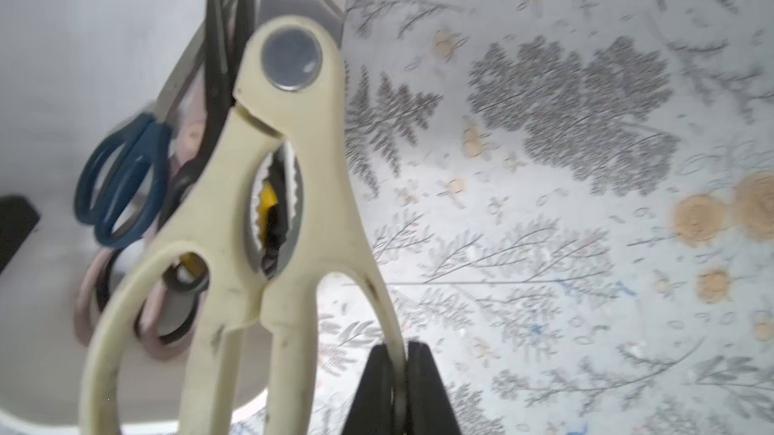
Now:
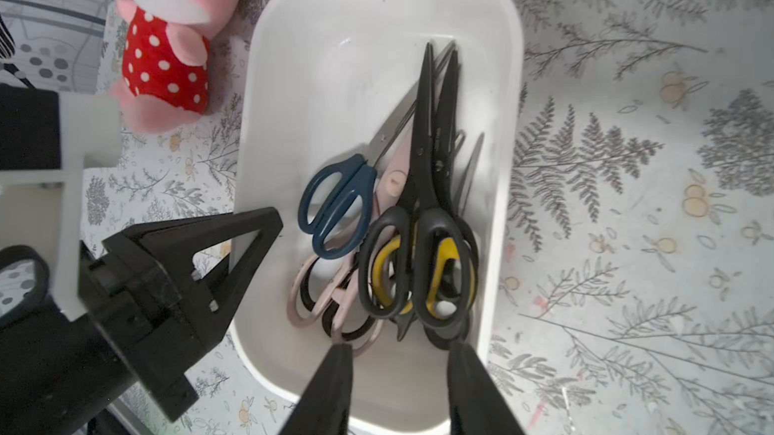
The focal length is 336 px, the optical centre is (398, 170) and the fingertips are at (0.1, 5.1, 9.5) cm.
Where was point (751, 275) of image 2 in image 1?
[514, 197]
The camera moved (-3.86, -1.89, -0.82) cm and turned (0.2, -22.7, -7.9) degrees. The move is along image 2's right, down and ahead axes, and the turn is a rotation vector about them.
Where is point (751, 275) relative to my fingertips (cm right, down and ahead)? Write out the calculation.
Same point in image 1: (514, 197)
Lens distortion: small
Corrected for the turn = (514, 197) rotated by (-0.2, 22.7, 7.9) degrees = (690, 236)
Disparity in x = 690 − 751 = -61 px
Pixels from centre = 690 − 398 = 292 px
Depth = (focal length × move right − pixels from centre × move ahead) / disparity = (336 × (-3.86) − 292 × (-0.82)) / (-61) = (-1296.96 − (-239.44)) / (-61) = -1057.52 / (-61) = 17.3 cm
Right of the camera ≈ 18.2 cm
Down from the camera ≈ 5.1 cm
From the fingertips = (right, down, depth) − fingertips = (18.2, 5.1, 17.3) − (0.1, 5.1, 9.5) = (18.1, 0.0, 7.8) cm
Would the fingertips close on that exact spot? no
